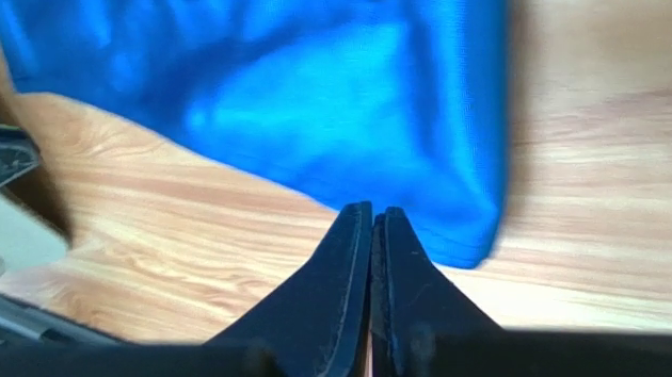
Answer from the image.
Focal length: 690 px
Between point <575, 79> and point <549, 263>, which is at greater depth? Tell me briefly.
The farther one is point <549, 263>.
What's farther from the viewpoint: point <667, 20> or point <50, 104>? Tell me briefly.
Point <50, 104> is more distant.
From the camera, how far is point <539, 235>? Tell me briefly.
Roughly 192 mm from the viewpoint.
distance camera point <621, 70>
Tell me briefly.
148 mm from the camera.
Checking: how far is point <50, 104> from point <575, 79>? Tell me briefly.
About 267 mm, straight-line.
From the camera, how far is point <659, 144>? Tell me briefly.
The depth is 153 mm.
How far does point <549, 263> sit from point <621, 70>? Tell me briefly.
approx 67 mm
